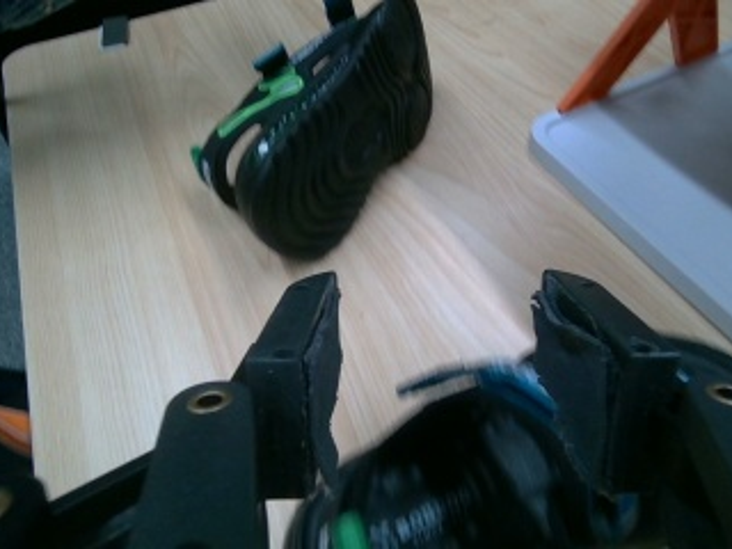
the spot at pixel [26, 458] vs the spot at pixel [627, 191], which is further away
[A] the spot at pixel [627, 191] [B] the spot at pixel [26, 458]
[A]
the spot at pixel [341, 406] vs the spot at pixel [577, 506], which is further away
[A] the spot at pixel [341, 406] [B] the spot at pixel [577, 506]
[A]
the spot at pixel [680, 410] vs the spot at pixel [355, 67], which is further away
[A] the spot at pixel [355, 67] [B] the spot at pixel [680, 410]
[A]
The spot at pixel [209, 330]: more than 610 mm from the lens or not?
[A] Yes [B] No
[B]
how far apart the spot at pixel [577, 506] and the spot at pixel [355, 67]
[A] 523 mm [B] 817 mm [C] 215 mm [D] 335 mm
[C]
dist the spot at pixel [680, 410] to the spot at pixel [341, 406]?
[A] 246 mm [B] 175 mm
[B]
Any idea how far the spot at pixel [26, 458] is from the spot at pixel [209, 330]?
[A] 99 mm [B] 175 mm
[A]
